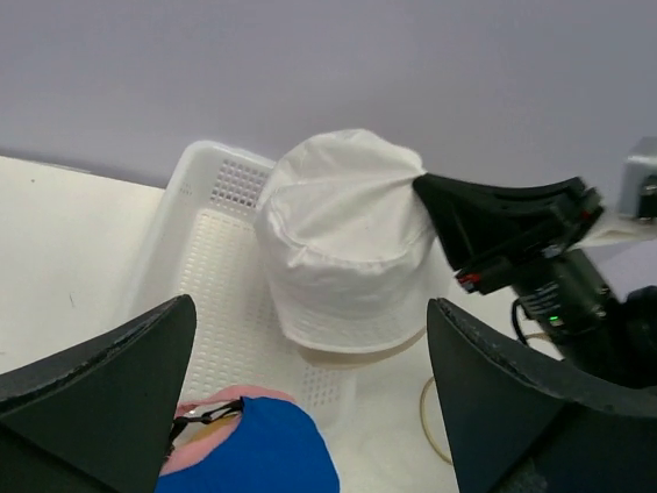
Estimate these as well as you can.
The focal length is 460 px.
Prompt: Please tell me the depth of pixel (287, 302) as seen from the camera.
Options: 703 millimetres | 411 millimetres | 1204 millimetres
Response: 411 millimetres

Prompt: What distance separates pixel (183, 314) from the camera?
Options: 135 millimetres | 615 millimetres | 288 millimetres
Response: 135 millimetres

Prompt: How much more depth does pixel (611, 166) have than pixel (286, 221)?
Options: 111 millimetres | 552 millimetres | 324 millimetres | 190 millimetres
Response: 324 millimetres

Prompt: What's the distance from my viewpoint to pixel (216, 115)?
Options: 2329 millimetres | 1132 millimetres | 550 millimetres | 268 millimetres
Response: 550 millimetres

Prompt: In this picture, how far from the camera is pixel (126, 109)?
Options: 338 millimetres | 531 millimetres
Response: 531 millimetres

